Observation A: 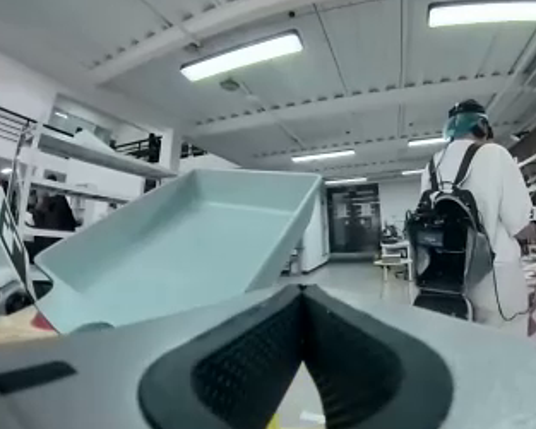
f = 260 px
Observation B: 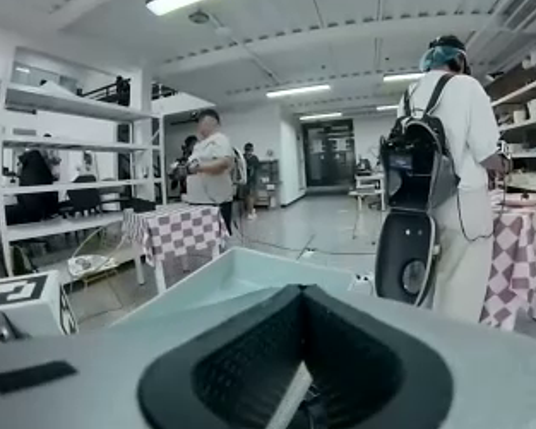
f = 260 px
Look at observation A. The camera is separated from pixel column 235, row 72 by 2.85 meters.
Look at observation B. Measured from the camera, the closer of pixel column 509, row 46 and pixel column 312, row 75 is pixel column 509, row 46.
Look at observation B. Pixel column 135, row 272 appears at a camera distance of 2.82 meters.
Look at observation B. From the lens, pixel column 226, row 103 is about 5.45 meters away.
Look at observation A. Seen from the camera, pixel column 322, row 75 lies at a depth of 2.85 meters.
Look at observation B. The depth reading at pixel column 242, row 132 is 5.68 meters.
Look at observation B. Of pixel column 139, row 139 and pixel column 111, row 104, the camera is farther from pixel column 139, row 139.
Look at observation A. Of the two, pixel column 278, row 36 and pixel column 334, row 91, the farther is pixel column 334, row 91.
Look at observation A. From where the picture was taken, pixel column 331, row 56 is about 2.46 meters away.
